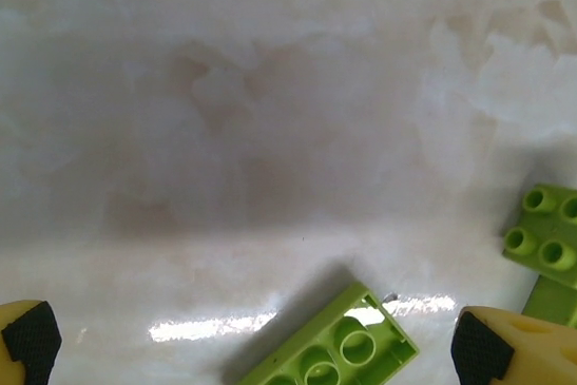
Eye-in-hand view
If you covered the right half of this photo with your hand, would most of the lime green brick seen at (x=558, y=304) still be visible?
no
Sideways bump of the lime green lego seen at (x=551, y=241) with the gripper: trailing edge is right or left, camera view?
left
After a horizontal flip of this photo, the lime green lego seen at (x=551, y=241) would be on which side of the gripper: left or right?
left
